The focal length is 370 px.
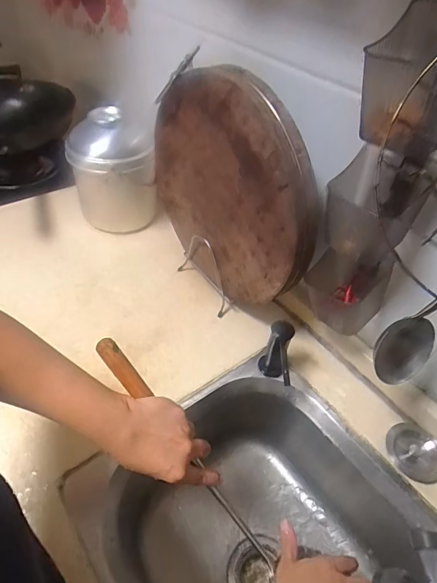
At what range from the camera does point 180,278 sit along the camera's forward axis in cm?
78.7

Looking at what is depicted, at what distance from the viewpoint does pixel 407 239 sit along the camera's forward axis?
48.0 cm

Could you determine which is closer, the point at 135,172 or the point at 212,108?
the point at 212,108

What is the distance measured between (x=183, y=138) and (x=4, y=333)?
16.58 inches

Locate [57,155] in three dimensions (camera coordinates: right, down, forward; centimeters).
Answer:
(-42.5, -36.0, 97.0)

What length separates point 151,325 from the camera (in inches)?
27.23

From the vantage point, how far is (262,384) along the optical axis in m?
0.636

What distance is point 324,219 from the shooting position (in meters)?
0.461

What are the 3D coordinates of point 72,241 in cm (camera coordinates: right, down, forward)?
(-33.1, -11.4, 83.5)

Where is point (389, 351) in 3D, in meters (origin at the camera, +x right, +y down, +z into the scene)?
(0.216, 0.075, 0.463)

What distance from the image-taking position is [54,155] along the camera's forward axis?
0.969 meters

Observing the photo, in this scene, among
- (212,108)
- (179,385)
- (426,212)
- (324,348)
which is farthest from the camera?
(324,348)

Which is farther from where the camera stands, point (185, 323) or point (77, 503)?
point (185, 323)

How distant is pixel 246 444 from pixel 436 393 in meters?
0.357

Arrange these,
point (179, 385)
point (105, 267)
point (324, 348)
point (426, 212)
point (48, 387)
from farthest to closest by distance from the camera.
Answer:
point (105, 267) > point (324, 348) > point (179, 385) > point (426, 212) > point (48, 387)

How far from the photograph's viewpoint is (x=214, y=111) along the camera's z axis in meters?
0.514

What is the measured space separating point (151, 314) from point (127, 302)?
0.176ft

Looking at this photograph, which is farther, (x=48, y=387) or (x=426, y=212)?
(x=426, y=212)

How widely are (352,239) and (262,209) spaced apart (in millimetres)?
127

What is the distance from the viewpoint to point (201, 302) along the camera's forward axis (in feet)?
2.453

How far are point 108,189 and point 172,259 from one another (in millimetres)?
207

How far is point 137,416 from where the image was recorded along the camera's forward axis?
37.3 centimetres

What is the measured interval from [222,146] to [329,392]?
433 mm
